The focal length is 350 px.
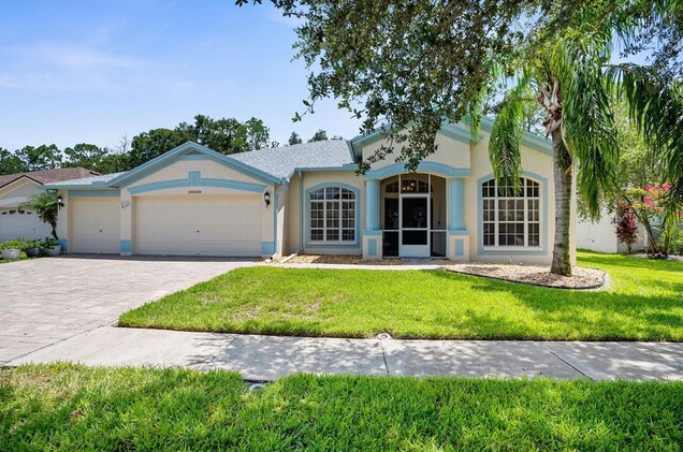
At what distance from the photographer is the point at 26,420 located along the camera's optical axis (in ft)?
9.48

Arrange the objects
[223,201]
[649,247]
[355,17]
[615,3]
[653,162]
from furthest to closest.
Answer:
[649,247] > [223,201] > [653,162] > [615,3] > [355,17]

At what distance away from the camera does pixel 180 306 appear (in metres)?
6.49

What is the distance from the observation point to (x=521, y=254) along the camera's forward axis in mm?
13437

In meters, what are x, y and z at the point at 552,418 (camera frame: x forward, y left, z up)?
(2.86, -1.73, -1.58)

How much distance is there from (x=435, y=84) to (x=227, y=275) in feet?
24.4

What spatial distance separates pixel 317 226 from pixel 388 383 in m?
12.2

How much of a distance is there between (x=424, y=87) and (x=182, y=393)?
4.82 metres

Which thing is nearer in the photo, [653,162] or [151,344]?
[151,344]

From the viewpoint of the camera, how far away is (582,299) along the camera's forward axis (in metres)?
7.19

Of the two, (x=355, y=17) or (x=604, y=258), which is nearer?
(x=355, y=17)

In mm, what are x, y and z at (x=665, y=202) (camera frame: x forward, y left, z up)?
(6908, -6407, 468)

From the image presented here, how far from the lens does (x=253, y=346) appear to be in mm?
4728

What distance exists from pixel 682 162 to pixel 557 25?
3.59 metres

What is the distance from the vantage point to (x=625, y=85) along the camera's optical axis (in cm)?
749

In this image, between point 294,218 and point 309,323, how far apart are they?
10.3 m

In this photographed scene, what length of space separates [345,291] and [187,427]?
5.17 m

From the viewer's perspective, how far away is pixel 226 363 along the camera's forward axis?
413cm

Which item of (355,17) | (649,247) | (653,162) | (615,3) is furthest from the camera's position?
(649,247)

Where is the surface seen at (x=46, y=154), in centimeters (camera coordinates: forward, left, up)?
(5914, 4996, 1219)

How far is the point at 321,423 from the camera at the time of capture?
2.81 meters

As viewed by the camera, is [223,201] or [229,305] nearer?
[229,305]

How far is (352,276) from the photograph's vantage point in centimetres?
965
